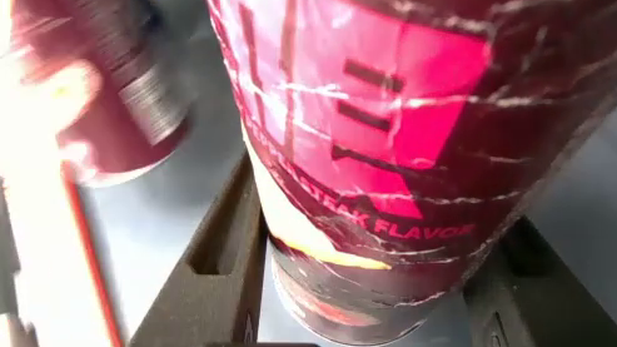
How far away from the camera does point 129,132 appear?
0.586ft

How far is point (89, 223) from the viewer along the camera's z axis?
0.837ft

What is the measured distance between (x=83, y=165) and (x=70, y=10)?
0.065 m

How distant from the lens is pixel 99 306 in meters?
0.225

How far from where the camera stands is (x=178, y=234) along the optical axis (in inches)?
9.60

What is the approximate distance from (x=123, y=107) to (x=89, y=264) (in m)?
0.116

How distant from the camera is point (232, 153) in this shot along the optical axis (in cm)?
26.9

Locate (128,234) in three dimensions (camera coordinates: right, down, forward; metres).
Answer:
(-0.106, 0.036, 0.248)

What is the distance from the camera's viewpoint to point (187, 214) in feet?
0.820

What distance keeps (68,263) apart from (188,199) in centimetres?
7.7

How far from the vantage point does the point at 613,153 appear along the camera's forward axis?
234 millimetres

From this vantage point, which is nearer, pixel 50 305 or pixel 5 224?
pixel 50 305

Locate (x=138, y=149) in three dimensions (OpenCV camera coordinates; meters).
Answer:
(-0.075, -0.011, 0.184)

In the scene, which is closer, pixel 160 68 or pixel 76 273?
pixel 160 68

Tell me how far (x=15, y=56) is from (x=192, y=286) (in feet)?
0.409

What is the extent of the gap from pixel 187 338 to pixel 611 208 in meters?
0.240

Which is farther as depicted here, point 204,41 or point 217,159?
point 204,41

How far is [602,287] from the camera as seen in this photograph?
200 mm

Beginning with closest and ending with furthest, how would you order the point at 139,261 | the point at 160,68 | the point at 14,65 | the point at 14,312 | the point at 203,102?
the point at 14,65, the point at 160,68, the point at 139,261, the point at 203,102, the point at 14,312

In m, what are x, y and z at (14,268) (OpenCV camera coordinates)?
(-0.279, 0.090, 0.402)

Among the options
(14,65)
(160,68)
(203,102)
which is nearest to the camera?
(14,65)

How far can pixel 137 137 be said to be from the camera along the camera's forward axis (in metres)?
0.182

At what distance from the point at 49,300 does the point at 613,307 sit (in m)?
0.302
